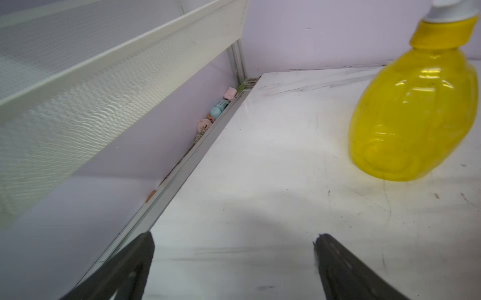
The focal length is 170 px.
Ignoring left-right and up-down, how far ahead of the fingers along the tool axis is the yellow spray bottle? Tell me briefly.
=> 0.075 meters in the pointing direction.
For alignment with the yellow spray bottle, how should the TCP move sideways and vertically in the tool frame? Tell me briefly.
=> It needs 0.149 meters to the right and 0.048 meters up.
